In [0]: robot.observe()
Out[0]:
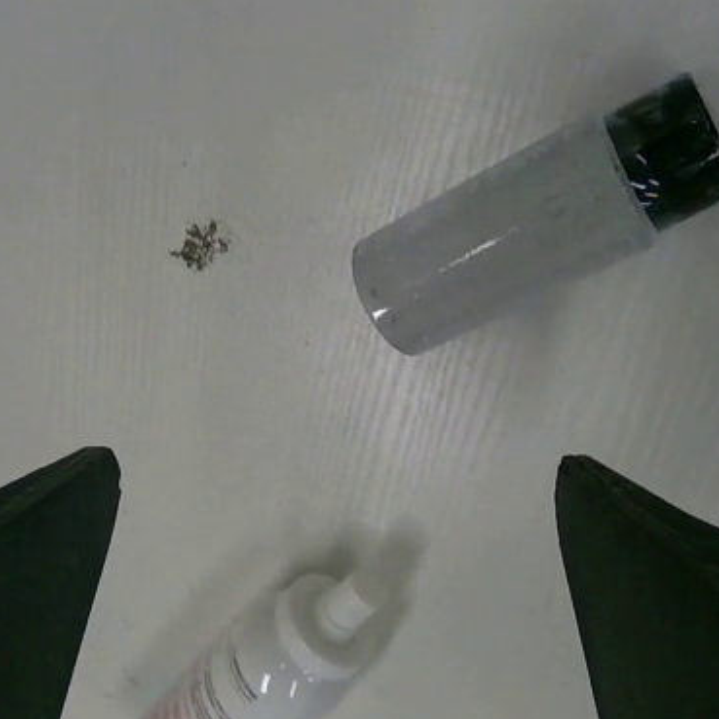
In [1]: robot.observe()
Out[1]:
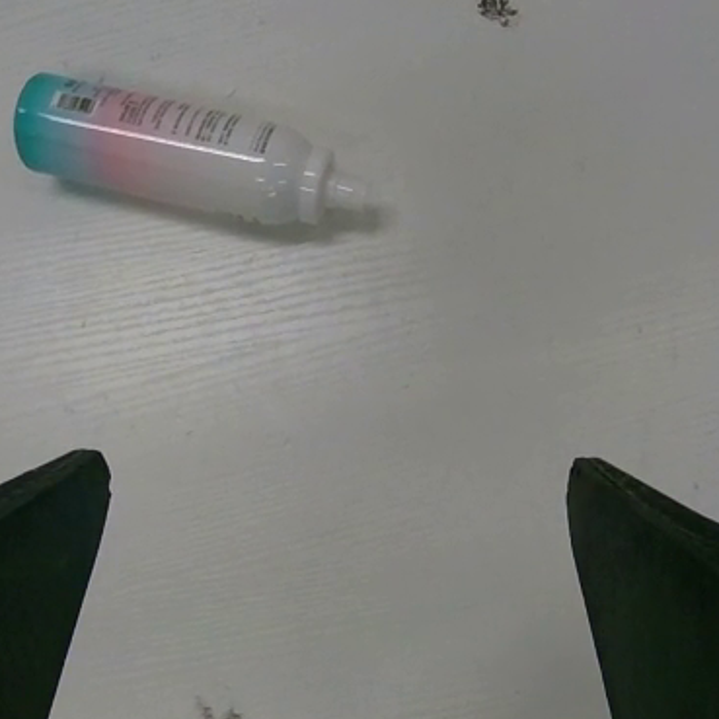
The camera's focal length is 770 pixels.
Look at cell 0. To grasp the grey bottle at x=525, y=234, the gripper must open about 32 mm.
